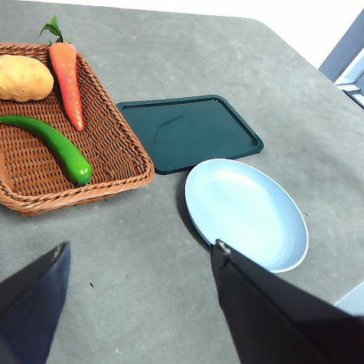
Q: depth of the pepper near (50, 144)
A: Close to 44.8 centimeters.
Q: Report fingertip-to-orange-yellow fruit near (16, 77) range.
A: My estimate: 41.0 centimeters.
Q: Is the blue plate near (246, 213) less than 90 centimeters away from the gripper tips or not? Yes or no?
A: yes
Q: left/right distance from the fingertips to the pepper near (50, 144)
A: About 11.9 centimeters to the left, I think.
